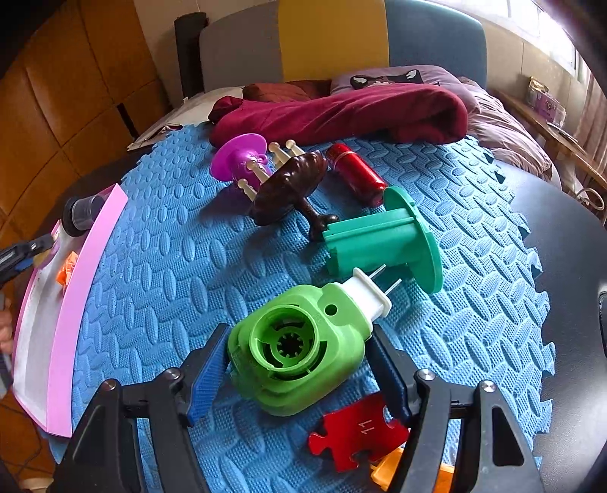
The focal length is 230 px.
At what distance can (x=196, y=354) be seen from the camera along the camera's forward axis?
0.09m

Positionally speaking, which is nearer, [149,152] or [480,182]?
[480,182]

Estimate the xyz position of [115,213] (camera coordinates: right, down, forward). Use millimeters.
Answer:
(-227, -64, 217)

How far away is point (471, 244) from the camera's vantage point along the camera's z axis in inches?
5.73

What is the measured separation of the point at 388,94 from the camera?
7.45 inches

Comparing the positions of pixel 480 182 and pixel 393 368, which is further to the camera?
pixel 480 182

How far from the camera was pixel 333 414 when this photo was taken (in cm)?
8.9

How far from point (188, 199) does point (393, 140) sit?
235 millimetres

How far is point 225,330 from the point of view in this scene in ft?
0.35

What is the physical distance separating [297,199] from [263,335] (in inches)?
3.37

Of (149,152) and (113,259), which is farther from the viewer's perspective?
(149,152)

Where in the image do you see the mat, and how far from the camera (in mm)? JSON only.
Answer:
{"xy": [171, 266], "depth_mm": 170}

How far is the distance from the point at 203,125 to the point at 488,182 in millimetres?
451

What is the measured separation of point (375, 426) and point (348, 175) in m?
0.17

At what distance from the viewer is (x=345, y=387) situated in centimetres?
10.9

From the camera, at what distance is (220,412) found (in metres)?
0.11

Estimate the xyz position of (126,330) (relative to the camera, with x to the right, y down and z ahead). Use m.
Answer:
(-0.136, 0.052, 0.142)

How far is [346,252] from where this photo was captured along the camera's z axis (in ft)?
0.38

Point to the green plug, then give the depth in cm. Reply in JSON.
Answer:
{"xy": [300, 351], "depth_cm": 9.6}
